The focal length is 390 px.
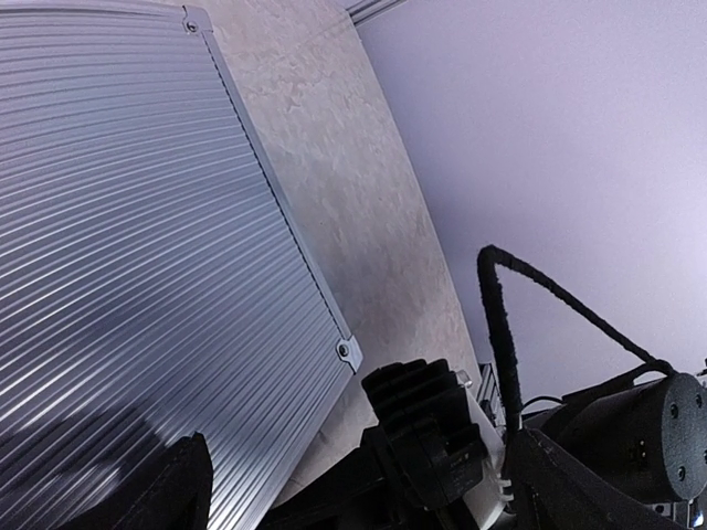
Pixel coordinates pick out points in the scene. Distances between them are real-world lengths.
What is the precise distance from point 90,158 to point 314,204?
23.5 cm

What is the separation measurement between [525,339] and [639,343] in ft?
0.736

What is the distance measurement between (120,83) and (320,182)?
0.241 meters

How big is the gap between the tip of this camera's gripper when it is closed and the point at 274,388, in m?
0.058

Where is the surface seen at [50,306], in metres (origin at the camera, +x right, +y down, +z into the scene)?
(-0.079, 0.011, 0.079)

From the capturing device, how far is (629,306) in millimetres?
569

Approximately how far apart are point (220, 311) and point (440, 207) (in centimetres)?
60.9

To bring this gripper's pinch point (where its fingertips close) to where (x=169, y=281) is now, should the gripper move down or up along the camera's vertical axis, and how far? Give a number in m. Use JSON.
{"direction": "up", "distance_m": 0.046}

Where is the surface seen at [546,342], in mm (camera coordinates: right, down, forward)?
(353, 142, 652)

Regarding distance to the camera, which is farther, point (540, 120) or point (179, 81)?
point (540, 120)

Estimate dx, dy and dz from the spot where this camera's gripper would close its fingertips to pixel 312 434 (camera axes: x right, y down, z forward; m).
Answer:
(-0.019, 0.019, 0.057)

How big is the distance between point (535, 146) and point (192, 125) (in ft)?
1.986

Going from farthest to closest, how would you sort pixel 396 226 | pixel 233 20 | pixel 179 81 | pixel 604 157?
pixel 604 157 > pixel 396 226 > pixel 233 20 > pixel 179 81

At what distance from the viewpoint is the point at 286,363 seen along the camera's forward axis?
0.152m

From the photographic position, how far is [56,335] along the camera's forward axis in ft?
0.259

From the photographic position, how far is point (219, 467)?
0.109 meters

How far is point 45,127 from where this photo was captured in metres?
0.086

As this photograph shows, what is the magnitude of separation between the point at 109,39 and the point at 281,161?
19.6 cm

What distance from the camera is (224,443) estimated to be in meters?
0.115

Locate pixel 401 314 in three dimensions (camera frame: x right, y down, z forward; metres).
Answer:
(0.051, 0.052, 0.418)

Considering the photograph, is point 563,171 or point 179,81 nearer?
point 179,81

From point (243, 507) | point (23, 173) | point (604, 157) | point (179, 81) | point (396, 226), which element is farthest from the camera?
point (604, 157)

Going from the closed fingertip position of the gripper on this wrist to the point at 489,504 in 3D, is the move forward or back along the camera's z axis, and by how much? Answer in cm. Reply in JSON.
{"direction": "forward", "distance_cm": 2.1}

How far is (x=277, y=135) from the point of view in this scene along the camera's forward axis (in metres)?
0.308

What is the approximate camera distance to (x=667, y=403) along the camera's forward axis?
109 mm

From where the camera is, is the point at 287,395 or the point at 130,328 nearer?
the point at 130,328

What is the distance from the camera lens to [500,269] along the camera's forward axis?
0.667 metres
